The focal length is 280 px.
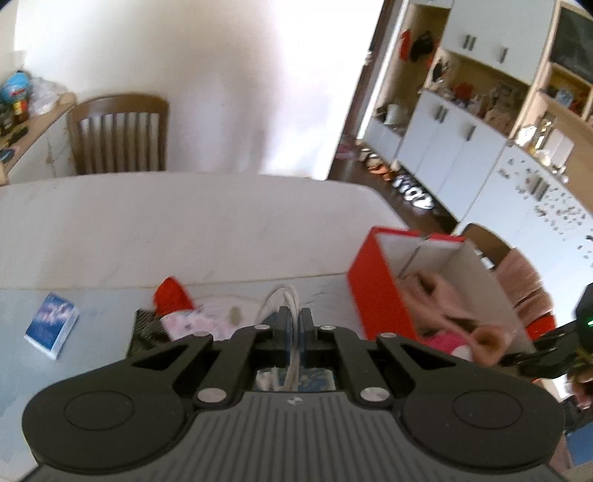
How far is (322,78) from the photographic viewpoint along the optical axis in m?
1.12

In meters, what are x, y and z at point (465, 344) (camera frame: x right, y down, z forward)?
(0.227, 0.130, 0.297)

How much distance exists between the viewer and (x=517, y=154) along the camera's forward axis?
54.87 inches

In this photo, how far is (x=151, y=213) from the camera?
1.470 feet

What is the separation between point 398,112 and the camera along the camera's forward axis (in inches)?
101.93

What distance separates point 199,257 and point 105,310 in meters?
0.17

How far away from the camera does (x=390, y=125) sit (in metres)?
2.67

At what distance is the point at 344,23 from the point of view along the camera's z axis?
937 millimetres

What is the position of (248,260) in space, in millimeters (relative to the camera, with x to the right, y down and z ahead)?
(-71, 23, 428)

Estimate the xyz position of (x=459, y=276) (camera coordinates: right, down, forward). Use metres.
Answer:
(0.300, 0.055, 0.434)

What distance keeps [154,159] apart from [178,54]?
0.47 metres

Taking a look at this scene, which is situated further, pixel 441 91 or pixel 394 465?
pixel 441 91

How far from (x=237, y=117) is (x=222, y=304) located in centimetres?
102.8

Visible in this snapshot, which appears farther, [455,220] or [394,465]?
[455,220]

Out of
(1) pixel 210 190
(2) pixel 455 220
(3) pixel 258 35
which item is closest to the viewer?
(1) pixel 210 190

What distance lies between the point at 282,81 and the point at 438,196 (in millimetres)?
1743

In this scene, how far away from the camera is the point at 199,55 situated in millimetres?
881

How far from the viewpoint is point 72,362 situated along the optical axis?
23.3 centimetres

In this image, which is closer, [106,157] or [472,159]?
[106,157]

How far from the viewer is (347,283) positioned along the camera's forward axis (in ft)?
1.45

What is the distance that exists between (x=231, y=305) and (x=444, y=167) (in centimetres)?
231.9

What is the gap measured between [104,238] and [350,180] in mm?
2271

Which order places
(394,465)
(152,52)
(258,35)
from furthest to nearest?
(258,35)
(152,52)
(394,465)
